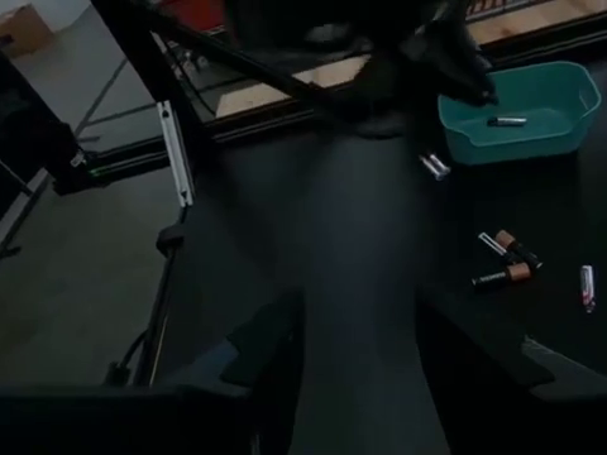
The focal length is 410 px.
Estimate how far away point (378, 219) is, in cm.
46.7
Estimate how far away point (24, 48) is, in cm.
376.9
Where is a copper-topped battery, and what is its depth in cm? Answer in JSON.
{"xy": [506, 239], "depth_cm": 38.9}
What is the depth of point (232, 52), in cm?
54.2
